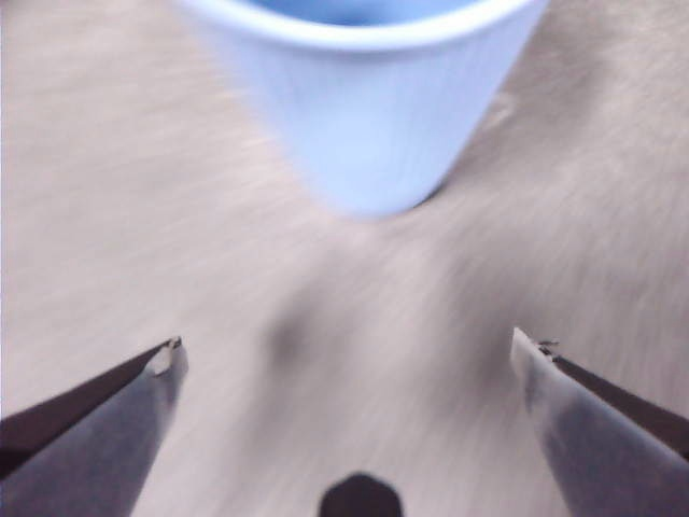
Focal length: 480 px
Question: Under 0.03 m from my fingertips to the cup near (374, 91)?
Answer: No

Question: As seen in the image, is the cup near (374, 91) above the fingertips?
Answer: Yes

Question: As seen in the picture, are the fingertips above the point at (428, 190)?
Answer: No

